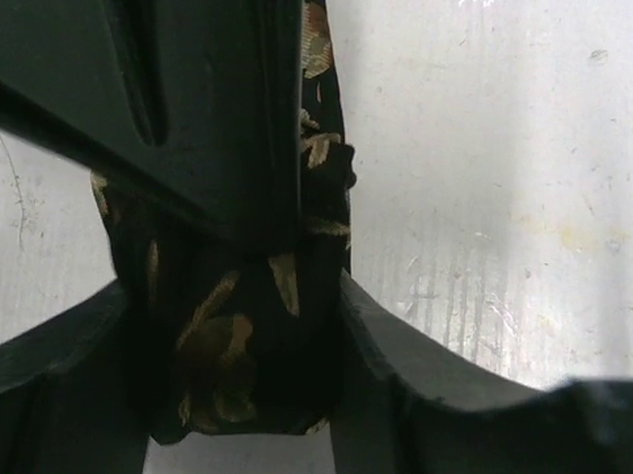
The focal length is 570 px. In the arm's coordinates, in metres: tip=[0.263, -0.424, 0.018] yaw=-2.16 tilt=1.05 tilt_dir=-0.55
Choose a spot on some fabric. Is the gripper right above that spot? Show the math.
Fabric: at (243, 337)
Going straight down, the gripper lands at: (242, 271)
Gap right in the picture ≈ 0.004 m
Gap up in the picture ≈ -0.014 m
Picture right, in the arm's axes = (cos(yaw), sin(yaw)) = (cos(-2.16), sin(-2.16)) = (-0.556, -0.831)
Picture up, in the arm's axes = (-sin(yaw), cos(yaw)) = (0.831, -0.556)
Move = gap right × picture right + gap up × picture up = 0.004 × (-0.556, -0.831) + (-0.014) × (0.831, -0.556) = (-0.014, 0.004) m
Goal = tip + move = (0.263, -0.424) + (-0.014, 0.004) = (0.249, -0.420) m
Length of the move = √((-0.014)² + 0.004²) = 0.015 m
Lined up (within 0.02 m)? 0.015 < 0.02, so yes
